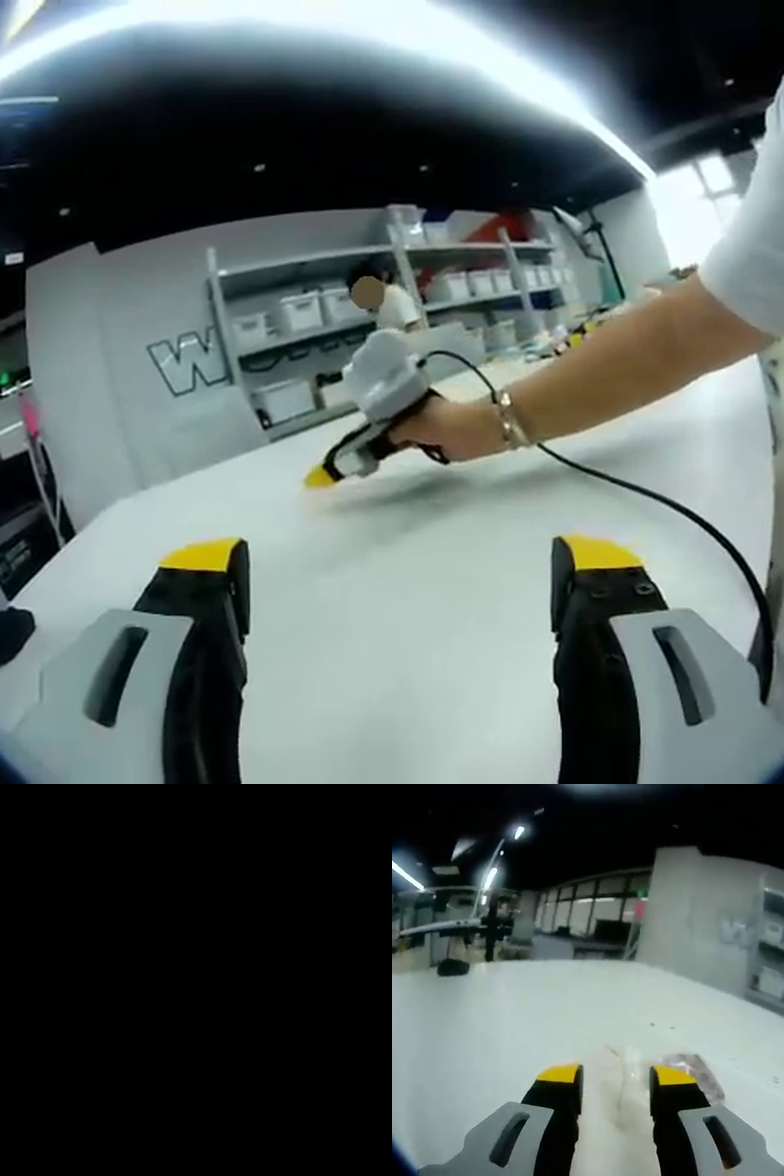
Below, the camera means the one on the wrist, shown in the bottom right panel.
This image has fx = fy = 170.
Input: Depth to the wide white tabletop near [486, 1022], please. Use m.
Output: ~0.208m
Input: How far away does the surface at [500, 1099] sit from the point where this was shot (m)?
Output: ~0.105m
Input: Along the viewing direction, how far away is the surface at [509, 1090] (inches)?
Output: ~4.6in
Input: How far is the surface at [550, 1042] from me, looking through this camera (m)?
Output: ~0.196m
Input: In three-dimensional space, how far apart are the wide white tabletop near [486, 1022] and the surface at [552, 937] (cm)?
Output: ~230.1cm
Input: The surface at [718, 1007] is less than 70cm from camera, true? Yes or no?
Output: Yes
